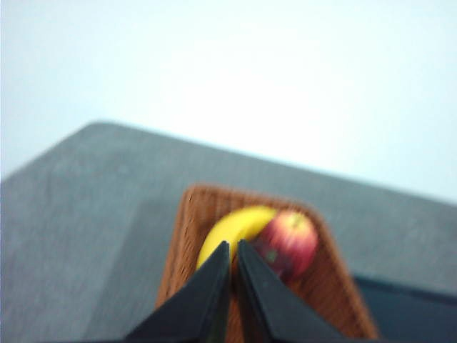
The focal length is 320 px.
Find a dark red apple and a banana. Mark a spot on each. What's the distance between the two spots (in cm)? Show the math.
Dark red apple: pixel (286, 243), depth ≈ 36.2 cm
Banana: pixel (241, 224), depth ≈ 39.8 cm
Offset in the image plane ≈ 5.1 cm
Depth offset = 39.8 - 36.2 = 3.6 cm
Distance = sqrt(offset in the image plane^2 + depth offset^2) = sqrt(5.1^2 + 3.6^2) = 6.2 cm
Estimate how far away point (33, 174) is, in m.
0.483
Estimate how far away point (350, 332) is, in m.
0.298
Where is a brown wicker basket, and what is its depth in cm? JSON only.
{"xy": [327, 287], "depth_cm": 35.2}
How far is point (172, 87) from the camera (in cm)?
69.7
